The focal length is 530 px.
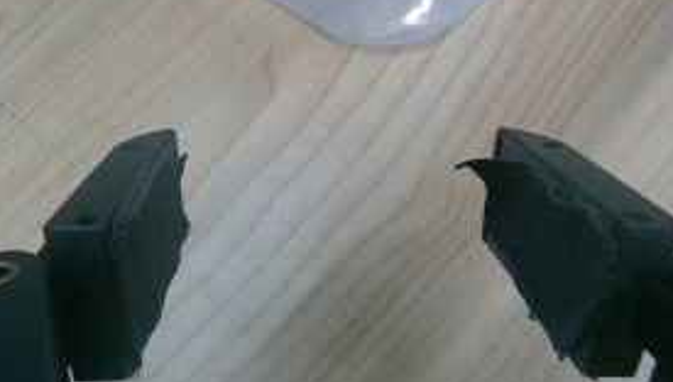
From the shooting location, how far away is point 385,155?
0.496 feet

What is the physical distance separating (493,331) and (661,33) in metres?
0.101

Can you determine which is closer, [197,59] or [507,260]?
[507,260]

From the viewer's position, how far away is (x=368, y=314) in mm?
134

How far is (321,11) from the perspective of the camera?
0.172m

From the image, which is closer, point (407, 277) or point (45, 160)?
point (407, 277)

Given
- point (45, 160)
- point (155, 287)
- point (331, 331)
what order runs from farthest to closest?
point (45, 160), point (331, 331), point (155, 287)

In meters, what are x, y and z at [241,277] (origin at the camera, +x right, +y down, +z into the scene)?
(-0.026, 0.023, 0.141)

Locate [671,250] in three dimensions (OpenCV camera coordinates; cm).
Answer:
(4.6, 0.8, 7.6)

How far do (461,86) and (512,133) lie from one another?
57mm

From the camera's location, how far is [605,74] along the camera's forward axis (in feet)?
0.507

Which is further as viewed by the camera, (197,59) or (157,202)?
(197,59)

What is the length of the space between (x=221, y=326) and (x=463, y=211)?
70 mm

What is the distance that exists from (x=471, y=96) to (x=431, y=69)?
0.048 feet

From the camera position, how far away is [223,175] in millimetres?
153

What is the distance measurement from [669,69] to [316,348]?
12.3 cm

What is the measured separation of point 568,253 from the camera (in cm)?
8.6

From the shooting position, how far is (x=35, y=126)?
167 mm

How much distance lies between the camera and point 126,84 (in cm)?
17.0

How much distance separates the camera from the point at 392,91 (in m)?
0.159

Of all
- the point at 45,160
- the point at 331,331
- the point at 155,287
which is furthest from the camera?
the point at 45,160

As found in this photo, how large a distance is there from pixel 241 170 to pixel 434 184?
5.5 centimetres

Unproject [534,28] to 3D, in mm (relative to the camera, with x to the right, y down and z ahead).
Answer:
(59, -49, 163)
